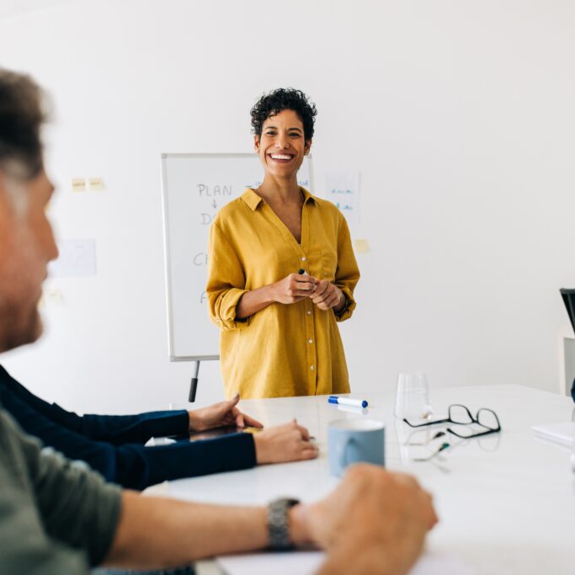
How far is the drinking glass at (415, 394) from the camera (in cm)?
134.8
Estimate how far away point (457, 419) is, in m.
1.419
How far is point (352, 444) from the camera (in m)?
1.017
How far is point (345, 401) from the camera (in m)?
1.609
